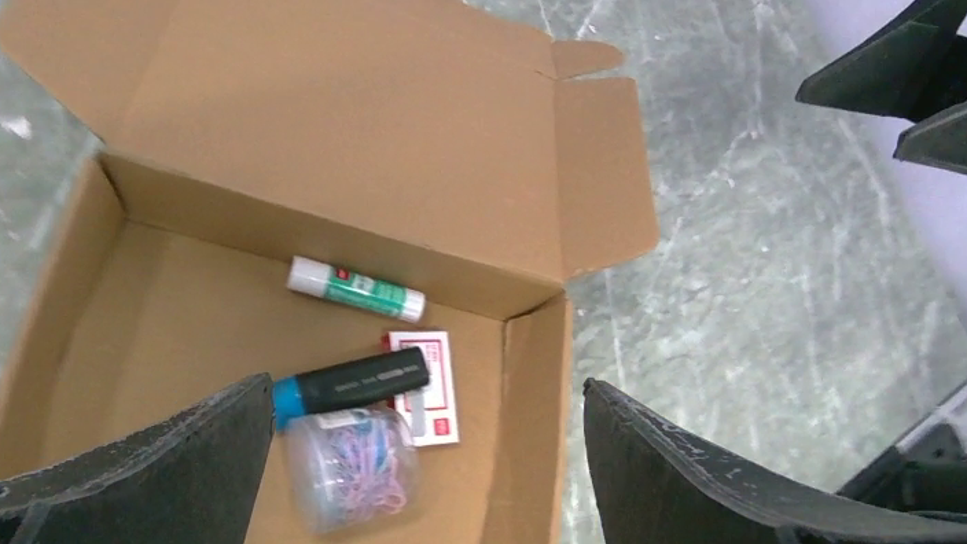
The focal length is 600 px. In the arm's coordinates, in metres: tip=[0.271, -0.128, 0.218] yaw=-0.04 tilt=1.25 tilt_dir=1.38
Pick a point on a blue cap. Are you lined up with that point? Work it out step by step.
Blue cap: pixel (287, 394)
Where the gripper would land, going straight down: (310, 449)
Gap right in the picture ≈ -0.007 m
Gap up in the picture ≈ 0.032 m
Picture right, in the arm's axes = (cos(yaw), sin(yaw)) = (cos(-0.04), sin(-0.04)) = (0.999, -0.040)
Picture up, in the arm's axes = (-sin(yaw), cos(yaw)) = (0.040, 0.999)
Move = gap right · picture right + gap up · picture up = -0.007 · (0.999, -0.040) + 0.032 · (0.040, 0.999) = (-0.006, 0.032) m
New position = tip + move = (0.271, -0.128) + (-0.006, 0.032) = (0.265, -0.096) m
Length of the move = √((-0.006)² + 0.032²) = 0.033 m
Lined up (within 0.02 m)? 0.033 ≥ 0.02, so no
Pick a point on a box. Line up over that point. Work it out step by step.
Box: pixel (364, 129)
Where the gripper would land, going straight down: (310, 449)
Gap right in the picture ≈ 0.016 m
Gap up in the picture ≈ 0.183 m
Picture right, in the arm's axes = (cos(yaw), sin(yaw)) = (cos(-0.04), sin(-0.04)) = (0.999, -0.040)
Picture up, in the arm's axes = (-sin(yaw), cos(yaw)) = (0.040, 0.999)
Move = gap right · picture right + gap up · picture up = 0.016 · (0.999, -0.040) + 0.183 · (0.040, 0.999) = (0.023, 0.182) m
New position = tip + move = (0.271, -0.128) + (0.023, 0.182) = (0.294, 0.054) m
Length of the move = √(0.023² + 0.182²) = 0.183 m
Lined up already (within 0.02 m)? 0.183 ≥ 0.02, so no
